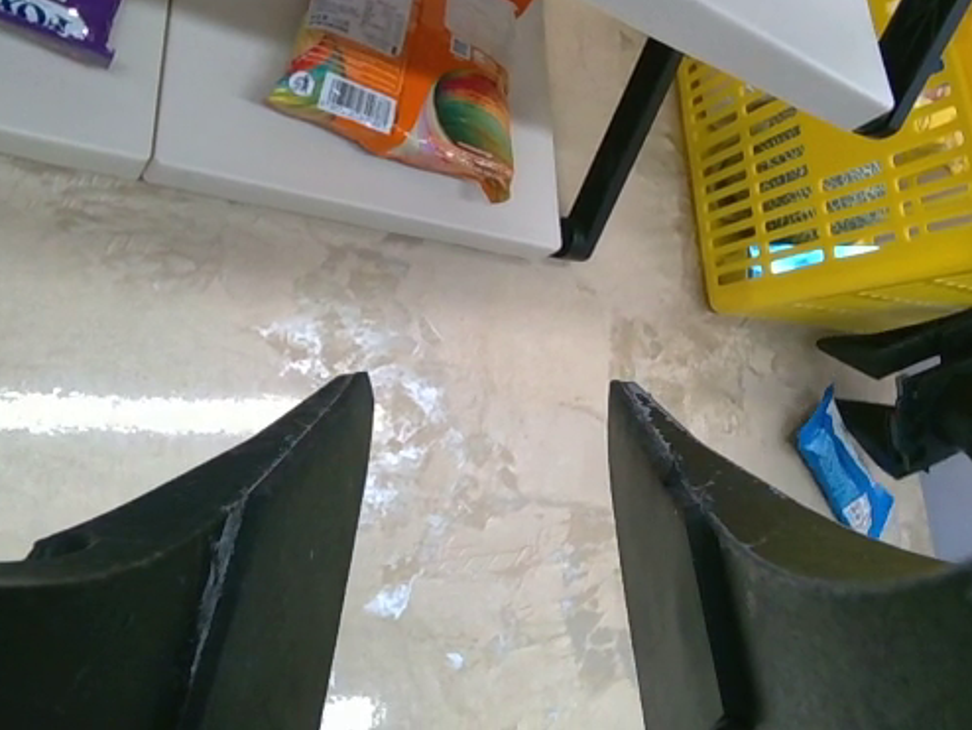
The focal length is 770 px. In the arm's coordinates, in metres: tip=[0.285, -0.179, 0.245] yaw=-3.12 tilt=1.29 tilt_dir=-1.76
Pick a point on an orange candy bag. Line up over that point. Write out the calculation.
Orange candy bag: at (406, 34)
Going straight down, the gripper lands at: (171, 490)
Offset right in the image: about 0.059 m
Offset up in the image: about 0.219 m
Image right, in the arm's axes = (cos(yaw), sin(yaw)) = (cos(-3.12), sin(-3.12)) = (-1.000, -0.022)
Image up, in the arm's axes = (-sin(yaw), cos(yaw)) = (0.022, -1.000)
Move = offset right * image right + offset up * image up = 0.059 * (-1.000, -0.022) + 0.219 * (0.022, -1.000) = (-0.054, -0.220) m
New position = tip + move = (0.285, -0.179) + (-0.054, -0.220) = (0.231, -0.399) m
Distance to move = sqrt((-0.054)^2 + (-0.220)^2) = 0.227 m
Lined up before moving (within 0.02 m)? 0.227 >= 0.02, so no
